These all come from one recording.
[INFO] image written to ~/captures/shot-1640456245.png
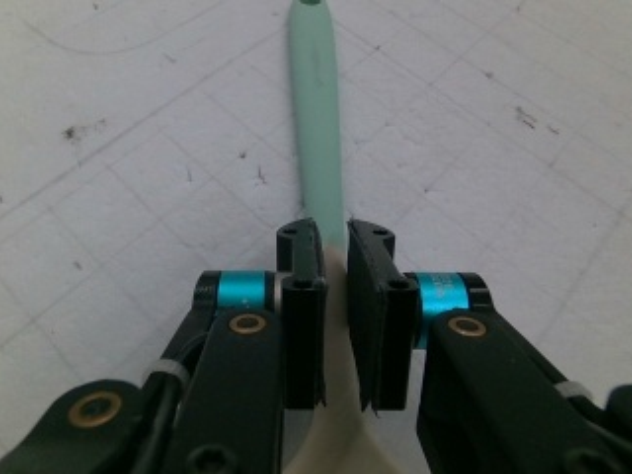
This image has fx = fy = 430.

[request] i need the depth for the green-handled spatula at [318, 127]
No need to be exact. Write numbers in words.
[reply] fourteen centimetres
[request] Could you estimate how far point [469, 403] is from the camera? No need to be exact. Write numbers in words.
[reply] six centimetres
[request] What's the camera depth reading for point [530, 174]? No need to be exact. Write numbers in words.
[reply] fourteen centimetres
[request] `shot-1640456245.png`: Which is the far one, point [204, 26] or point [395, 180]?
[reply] point [204, 26]
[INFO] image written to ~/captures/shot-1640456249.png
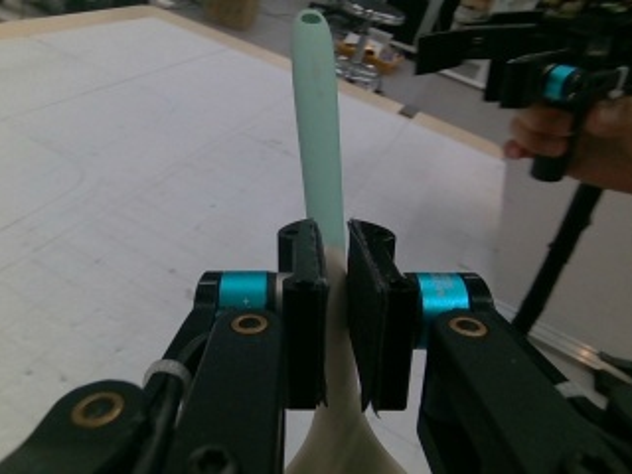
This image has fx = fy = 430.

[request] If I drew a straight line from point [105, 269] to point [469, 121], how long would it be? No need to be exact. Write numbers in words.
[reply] two hundred fifty-seven centimetres
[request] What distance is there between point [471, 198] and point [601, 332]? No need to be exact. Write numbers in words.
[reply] one hundred nineteen centimetres
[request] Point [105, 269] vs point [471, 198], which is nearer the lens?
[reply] point [105, 269]
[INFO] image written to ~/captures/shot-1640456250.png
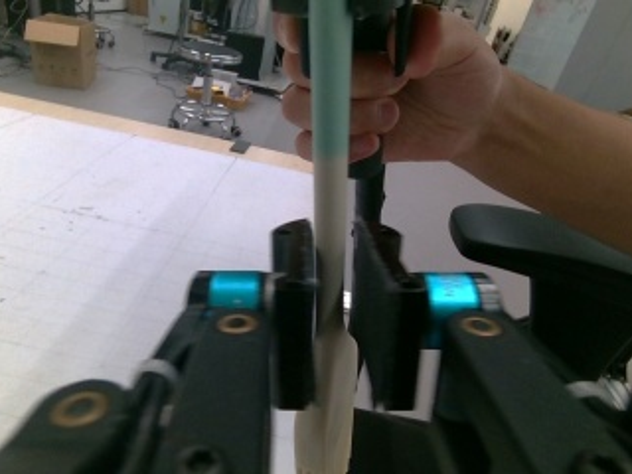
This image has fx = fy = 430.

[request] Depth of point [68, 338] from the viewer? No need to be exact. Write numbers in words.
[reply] twenty-three centimetres
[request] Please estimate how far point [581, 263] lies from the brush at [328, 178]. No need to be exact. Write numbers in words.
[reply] thirty-four centimetres
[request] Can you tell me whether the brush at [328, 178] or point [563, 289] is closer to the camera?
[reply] the brush at [328, 178]
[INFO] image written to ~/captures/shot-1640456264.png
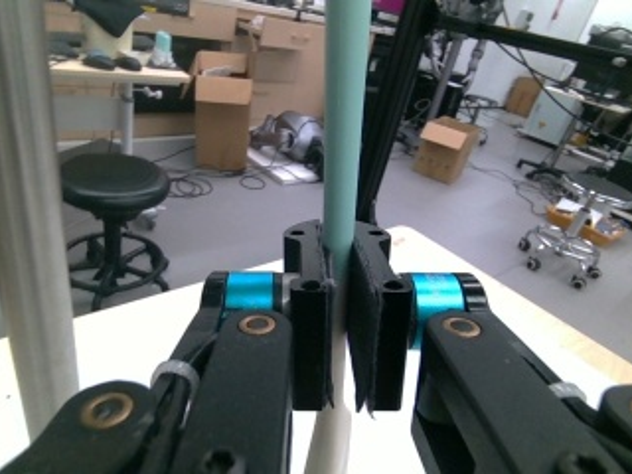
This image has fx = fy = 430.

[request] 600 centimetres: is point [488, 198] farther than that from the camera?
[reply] no
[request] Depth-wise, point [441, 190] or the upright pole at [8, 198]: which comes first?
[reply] the upright pole at [8, 198]
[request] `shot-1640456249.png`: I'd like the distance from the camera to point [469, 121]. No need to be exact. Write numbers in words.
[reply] two hundred fifty-one centimetres
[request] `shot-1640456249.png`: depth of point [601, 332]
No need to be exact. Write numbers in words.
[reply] one hundred thirty-two centimetres
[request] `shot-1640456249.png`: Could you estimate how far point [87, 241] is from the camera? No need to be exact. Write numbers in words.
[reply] twenty-four centimetres
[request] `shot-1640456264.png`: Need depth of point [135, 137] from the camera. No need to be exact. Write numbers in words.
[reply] two hundred fifty-eight centimetres
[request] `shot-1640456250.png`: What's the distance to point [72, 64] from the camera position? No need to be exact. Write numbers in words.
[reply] two hundred forty-nine centimetres
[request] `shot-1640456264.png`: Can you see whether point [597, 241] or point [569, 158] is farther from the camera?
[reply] point [569, 158]
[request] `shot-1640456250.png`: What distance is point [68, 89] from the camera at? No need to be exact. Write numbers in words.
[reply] two hundred fifty-two centimetres
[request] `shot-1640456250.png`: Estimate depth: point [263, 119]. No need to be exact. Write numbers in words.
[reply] two hundred seventy-seven centimetres
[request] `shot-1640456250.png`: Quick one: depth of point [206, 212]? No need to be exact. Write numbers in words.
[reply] thirty-eight centimetres
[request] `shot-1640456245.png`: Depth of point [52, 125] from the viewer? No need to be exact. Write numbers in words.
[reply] thirteen centimetres
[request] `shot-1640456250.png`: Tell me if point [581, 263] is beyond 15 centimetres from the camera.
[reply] yes
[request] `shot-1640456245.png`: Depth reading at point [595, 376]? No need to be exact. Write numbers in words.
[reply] eleven centimetres
